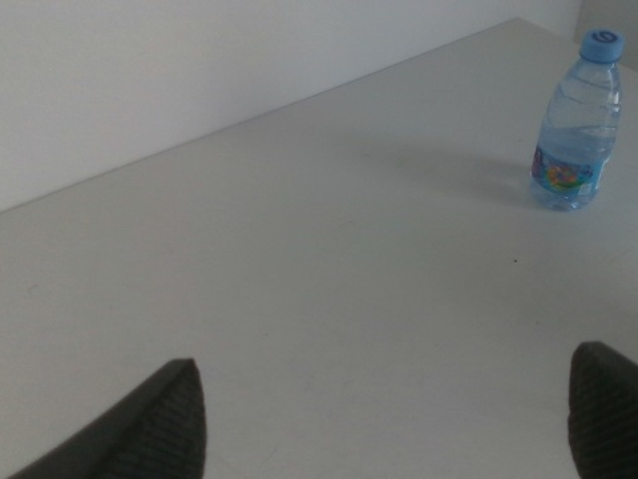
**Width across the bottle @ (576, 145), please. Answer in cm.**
5.9

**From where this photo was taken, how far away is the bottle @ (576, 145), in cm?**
52.1

